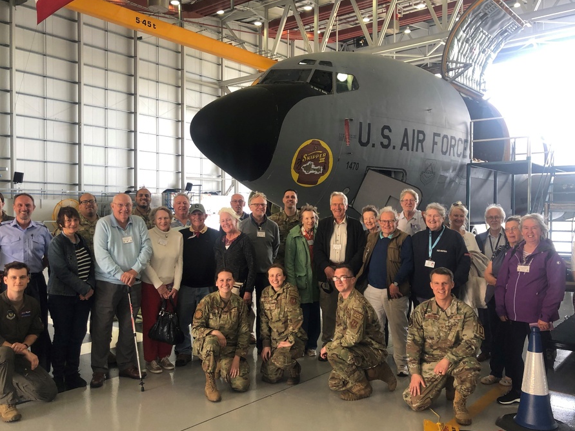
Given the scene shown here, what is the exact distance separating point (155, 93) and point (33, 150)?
23.0 ft

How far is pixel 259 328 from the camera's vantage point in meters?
5.64

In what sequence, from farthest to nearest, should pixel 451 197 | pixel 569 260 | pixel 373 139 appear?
pixel 451 197, pixel 373 139, pixel 569 260

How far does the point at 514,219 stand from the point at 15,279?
480 cm

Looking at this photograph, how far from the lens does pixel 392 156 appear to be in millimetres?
7445

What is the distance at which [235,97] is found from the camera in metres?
6.86

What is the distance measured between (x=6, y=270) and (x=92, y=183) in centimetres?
2088

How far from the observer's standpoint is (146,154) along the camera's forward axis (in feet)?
86.5

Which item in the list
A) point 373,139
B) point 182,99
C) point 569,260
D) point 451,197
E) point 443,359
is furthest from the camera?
point 182,99

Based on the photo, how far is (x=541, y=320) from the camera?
4.43 meters

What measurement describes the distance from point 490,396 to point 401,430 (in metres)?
1.29

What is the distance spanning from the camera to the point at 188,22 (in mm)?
26133

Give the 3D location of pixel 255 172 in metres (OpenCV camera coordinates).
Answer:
(-0.41, -0.56, 6.67)

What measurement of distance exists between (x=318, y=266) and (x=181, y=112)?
23603mm

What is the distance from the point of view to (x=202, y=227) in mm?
5939

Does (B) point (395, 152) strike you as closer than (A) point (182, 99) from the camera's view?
Yes

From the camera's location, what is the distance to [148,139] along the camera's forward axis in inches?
1041

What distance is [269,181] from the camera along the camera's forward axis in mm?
6789

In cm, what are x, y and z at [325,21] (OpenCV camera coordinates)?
(188, -954, 2528)

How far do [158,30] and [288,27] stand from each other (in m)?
8.48

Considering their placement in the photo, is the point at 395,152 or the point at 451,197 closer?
the point at 395,152

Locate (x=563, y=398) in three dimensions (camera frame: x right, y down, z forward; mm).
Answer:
(2606, 1730, 4774)

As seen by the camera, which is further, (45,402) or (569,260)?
(569,260)
